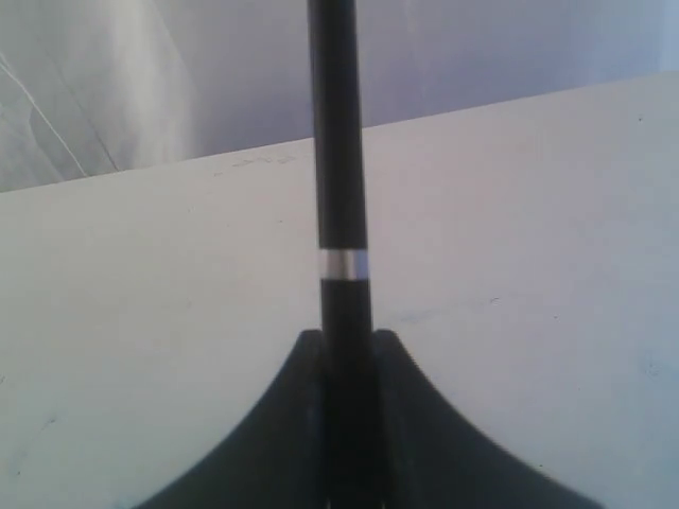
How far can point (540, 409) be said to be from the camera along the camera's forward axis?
276 mm

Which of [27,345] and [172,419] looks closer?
[172,419]

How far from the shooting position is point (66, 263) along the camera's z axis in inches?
19.17

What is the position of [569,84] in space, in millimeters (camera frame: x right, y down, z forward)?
(247, -158, 565)

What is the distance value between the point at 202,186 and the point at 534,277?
33.9cm

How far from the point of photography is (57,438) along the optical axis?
33.5 cm

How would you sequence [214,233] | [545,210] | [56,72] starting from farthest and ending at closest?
[56,72] → [214,233] → [545,210]

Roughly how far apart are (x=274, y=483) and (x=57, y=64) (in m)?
0.687

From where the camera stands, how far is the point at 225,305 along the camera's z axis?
1.286ft

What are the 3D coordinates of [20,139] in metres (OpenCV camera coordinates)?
(-0.421, -0.123, 0.700)

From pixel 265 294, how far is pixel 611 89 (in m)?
0.368

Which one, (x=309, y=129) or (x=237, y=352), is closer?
(x=237, y=352)

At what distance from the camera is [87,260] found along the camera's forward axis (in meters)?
0.482

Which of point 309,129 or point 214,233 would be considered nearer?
point 214,233

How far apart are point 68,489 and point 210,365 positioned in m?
0.104

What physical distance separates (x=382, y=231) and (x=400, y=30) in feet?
0.829

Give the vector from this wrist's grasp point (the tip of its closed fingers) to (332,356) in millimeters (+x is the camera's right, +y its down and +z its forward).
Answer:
(-3, -10, -19)

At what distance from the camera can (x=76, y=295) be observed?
1.460 feet

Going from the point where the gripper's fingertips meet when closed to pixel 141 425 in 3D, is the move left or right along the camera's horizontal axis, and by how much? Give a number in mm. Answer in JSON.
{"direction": "left", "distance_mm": 124}

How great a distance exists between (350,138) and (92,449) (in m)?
0.309

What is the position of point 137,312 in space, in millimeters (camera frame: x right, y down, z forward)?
(-157, 63, 411)

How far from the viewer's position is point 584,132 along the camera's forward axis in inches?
17.65

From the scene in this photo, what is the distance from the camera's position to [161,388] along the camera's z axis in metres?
0.347

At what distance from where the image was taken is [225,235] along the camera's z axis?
0.460 metres

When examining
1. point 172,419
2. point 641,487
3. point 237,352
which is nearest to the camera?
point 641,487

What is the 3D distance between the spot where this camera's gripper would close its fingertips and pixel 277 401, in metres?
0.033

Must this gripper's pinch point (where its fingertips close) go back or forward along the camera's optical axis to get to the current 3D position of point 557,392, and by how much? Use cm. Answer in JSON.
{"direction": "forward", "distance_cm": 16.0}
